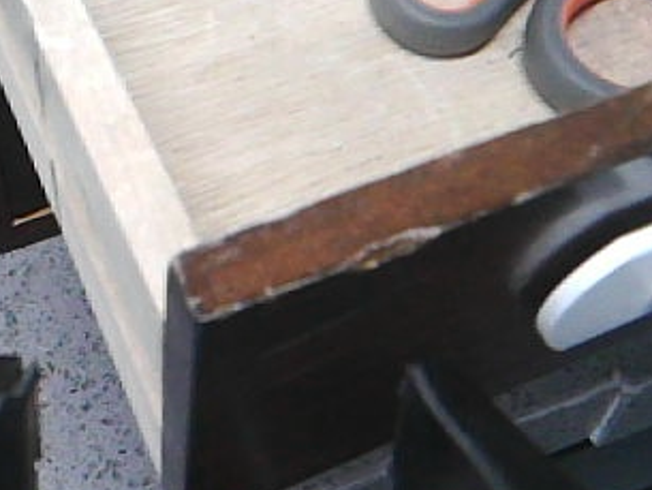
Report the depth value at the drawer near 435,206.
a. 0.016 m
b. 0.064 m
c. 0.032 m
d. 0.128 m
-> d. 0.128 m
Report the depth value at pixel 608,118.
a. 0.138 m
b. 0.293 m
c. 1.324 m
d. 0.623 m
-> a. 0.138 m
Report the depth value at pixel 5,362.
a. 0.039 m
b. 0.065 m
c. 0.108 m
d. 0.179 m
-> c. 0.108 m
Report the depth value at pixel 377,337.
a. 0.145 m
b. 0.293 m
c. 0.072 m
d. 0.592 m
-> a. 0.145 m
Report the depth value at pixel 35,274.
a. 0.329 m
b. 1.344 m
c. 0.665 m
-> a. 0.329 m
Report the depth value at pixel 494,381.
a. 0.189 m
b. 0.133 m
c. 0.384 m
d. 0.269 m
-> a. 0.189 m
